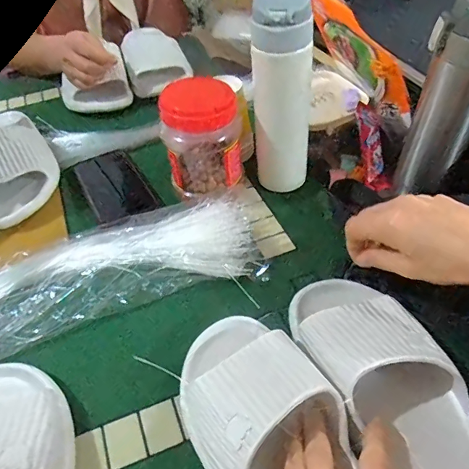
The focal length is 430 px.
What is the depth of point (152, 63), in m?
0.765
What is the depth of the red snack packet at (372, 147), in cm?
55.4
